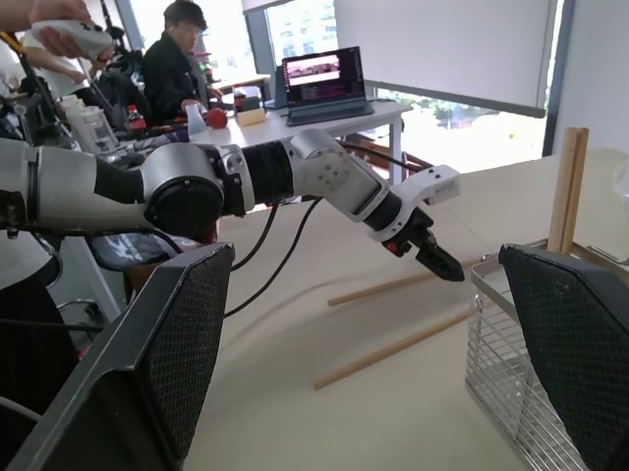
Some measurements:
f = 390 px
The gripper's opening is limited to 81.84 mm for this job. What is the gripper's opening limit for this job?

The gripper's opening limit is 81.84 mm.

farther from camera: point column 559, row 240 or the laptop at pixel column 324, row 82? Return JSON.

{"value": "laptop at pixel column 324, row 82"}

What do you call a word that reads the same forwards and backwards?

A palindrome

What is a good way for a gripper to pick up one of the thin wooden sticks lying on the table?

Grip it gently near its middle

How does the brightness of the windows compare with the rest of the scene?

The windows are very bright and washed out, while the rest of the room is dimmer.

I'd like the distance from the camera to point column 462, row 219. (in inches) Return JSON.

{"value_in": 23.7}

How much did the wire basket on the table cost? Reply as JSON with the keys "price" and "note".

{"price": null, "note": "The price can't be told from the photo."}

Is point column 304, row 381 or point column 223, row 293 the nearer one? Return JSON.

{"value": "point column 223, row 293"}

